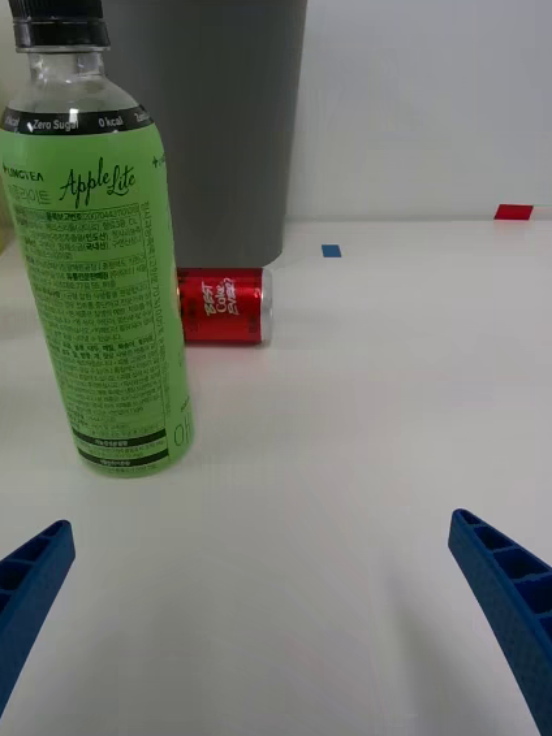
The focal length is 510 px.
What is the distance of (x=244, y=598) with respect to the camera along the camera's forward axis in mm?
204

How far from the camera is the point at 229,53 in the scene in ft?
1.247

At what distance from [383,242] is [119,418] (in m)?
0.415

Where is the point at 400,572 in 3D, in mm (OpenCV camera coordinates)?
(53, 87, 215)

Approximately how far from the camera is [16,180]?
18.0 centimetres

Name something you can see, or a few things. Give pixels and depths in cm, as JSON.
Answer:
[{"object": "green bottle", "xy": [98, 245], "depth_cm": 19.1}, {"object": "red can", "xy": [224, 306], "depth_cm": 34.8}]

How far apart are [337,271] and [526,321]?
174mm

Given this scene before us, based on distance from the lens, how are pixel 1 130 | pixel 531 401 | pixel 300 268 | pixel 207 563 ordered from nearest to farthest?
pixel 1 130
pixel 207 563
pixel 531 401
pixel 300 268

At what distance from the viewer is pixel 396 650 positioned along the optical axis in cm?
18.7

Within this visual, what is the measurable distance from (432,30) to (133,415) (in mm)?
522

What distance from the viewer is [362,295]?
17.76 inches

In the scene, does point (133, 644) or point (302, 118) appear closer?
point (133, 644)

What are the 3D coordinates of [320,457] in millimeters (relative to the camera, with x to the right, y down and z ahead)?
(24, 48, 276)

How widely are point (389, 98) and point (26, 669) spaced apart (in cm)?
59.6

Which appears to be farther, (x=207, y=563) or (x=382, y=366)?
(x=382, y=366)

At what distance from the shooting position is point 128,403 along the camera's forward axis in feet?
0.761

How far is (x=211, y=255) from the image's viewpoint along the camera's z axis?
1.554ft

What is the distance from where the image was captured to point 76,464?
26.7 cm
